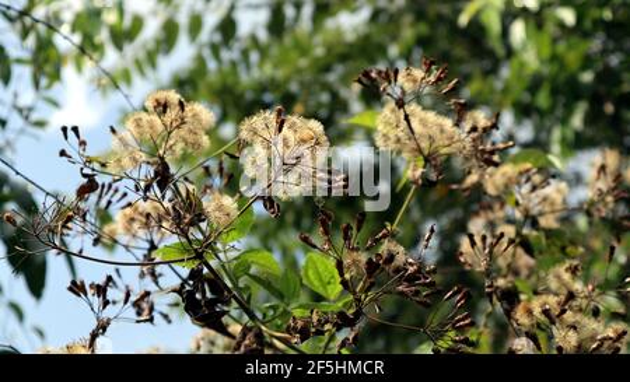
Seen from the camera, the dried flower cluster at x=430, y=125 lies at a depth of 55.0 centimetres.
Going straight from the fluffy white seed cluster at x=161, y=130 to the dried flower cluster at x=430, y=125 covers 11.2 centimetres.
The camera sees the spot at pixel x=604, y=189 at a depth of 67.7 centimetres.
